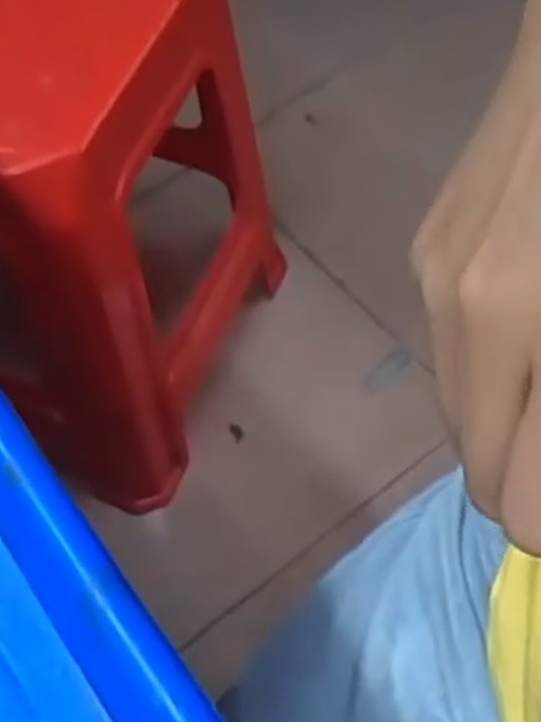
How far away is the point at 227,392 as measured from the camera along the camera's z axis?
3.593ft

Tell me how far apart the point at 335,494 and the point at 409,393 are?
16.6cm

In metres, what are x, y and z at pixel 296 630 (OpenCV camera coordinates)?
(0.011, 0.120, 0.405)

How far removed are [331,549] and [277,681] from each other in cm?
58.6

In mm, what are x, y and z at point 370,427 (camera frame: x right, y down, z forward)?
(115, 78, 1068)

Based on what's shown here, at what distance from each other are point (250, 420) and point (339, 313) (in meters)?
0.195

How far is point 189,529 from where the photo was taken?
97.1 centimetres

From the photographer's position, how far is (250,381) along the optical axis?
3.625 ft

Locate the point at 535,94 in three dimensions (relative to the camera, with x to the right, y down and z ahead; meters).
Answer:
(0.053, -0.054, 0.187)

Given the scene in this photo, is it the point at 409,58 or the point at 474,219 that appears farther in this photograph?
the point at 409,58

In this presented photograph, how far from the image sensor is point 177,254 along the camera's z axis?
3.785ft

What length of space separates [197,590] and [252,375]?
292mm

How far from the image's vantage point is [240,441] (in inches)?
41.41

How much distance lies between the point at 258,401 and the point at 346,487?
154 millimetres

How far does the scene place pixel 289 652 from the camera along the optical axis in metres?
0.398

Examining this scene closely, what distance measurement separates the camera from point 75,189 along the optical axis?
0.662m

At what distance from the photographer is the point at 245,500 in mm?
1005

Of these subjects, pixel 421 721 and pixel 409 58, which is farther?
pixel 409 58

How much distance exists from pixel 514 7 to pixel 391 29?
0.743 ft

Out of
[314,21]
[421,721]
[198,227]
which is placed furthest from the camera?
[314,21]

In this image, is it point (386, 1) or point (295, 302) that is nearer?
point (295, 302)

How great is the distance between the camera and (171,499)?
3.314 ft

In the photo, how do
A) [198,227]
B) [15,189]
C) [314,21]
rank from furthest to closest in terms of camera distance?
[314,21] > [198,227] > [15,189]
